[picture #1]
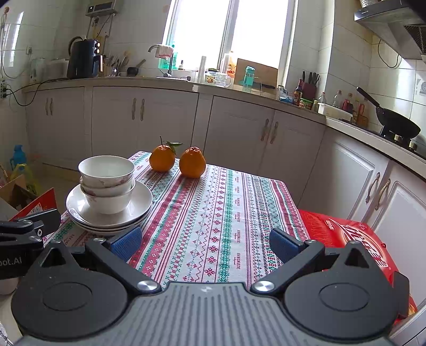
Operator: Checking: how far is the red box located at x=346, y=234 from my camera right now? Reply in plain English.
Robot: The depth is 0.468 m.
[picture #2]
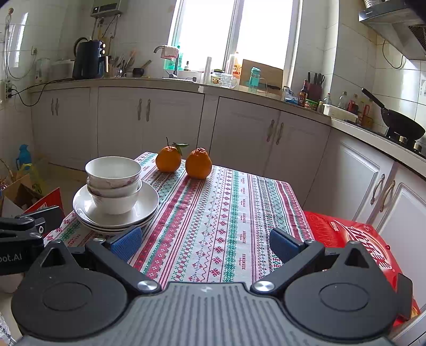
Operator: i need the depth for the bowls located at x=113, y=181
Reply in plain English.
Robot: About 0.304 m from the camera.
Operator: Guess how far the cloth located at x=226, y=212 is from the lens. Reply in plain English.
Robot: The depth is 0.472 m.
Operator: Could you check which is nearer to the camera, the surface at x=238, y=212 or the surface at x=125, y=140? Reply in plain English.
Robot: I'd say the surface at x=238, y=212.
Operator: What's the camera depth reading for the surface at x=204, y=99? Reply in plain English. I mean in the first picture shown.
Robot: 1.094 m or so.
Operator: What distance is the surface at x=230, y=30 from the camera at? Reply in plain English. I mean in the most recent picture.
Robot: That's 1.327 m.
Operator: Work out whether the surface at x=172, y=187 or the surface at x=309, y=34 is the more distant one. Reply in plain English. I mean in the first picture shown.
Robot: Looks like the surface at x=309, y=34.
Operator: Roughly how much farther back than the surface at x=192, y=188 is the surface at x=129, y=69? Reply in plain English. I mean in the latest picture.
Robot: Something like 0.887 m.
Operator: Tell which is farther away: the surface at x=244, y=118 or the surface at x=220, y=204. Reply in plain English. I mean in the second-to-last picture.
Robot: Farther: the surface at x=244, y=118
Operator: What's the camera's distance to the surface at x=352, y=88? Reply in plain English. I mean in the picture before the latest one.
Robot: I'd say 1.104 m.
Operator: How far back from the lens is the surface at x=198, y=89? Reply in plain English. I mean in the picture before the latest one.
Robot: Looks like 1.051 m.
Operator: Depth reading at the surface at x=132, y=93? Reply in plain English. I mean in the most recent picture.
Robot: 1.107 m from the camera.
